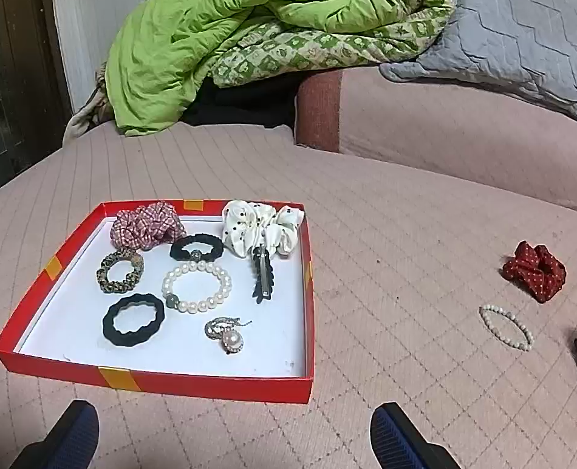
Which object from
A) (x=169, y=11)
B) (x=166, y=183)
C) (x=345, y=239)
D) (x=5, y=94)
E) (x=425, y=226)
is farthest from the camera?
(x=5, y=94)

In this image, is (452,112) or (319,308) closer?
(319,308)

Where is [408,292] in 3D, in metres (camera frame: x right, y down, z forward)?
(0.125, 0.056, 0.369)

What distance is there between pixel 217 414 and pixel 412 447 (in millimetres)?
186

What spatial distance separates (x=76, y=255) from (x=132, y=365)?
188mm

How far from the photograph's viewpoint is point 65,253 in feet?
1.172

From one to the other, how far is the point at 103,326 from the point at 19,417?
0.110 m

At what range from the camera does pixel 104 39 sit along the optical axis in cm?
104.7

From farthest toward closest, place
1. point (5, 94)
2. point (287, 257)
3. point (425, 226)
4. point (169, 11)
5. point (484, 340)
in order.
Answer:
point (5, 94), point (169, 11), point (425, 226), point (287, 257), point (484, 340)

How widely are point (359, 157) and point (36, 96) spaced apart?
1038mm

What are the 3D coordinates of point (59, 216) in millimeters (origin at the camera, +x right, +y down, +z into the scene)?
(-336, -39, 483)

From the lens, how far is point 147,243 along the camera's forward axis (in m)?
0.386

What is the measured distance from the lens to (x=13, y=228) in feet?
1.494

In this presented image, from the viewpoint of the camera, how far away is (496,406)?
0.248 meters

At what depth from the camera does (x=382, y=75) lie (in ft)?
2.284

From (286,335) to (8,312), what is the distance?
0.291 meters

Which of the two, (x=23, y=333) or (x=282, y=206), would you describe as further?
(x=282, y=206)

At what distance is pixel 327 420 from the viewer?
0.775ft

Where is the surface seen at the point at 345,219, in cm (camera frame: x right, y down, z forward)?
(7.5, -2.1, 48.7)

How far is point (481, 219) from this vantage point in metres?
0.523

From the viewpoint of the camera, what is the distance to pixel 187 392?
0.790 feet

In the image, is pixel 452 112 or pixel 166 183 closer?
pixel 166 183

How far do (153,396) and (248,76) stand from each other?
0.694 metres
